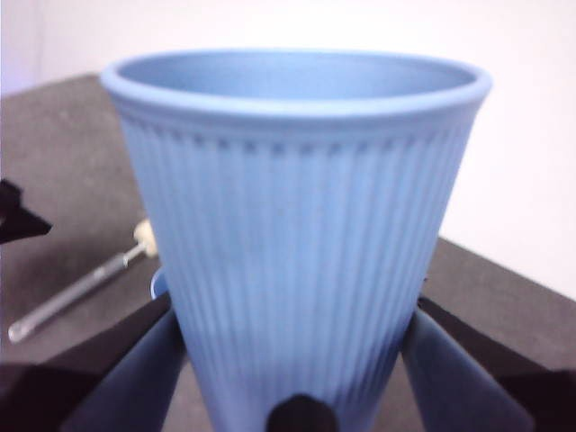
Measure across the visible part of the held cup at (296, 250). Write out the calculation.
True size ~ 8.9 cm
Edges: (296, 51), (296, 393)
Size in pixels = 393 - 51 = 342 px
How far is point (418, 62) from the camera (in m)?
0.098
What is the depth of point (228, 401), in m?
0.097
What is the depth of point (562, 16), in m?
0.578
